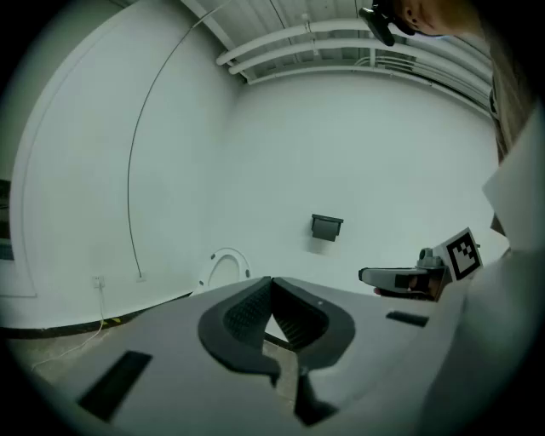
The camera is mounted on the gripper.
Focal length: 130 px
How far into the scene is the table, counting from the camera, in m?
No table in this image
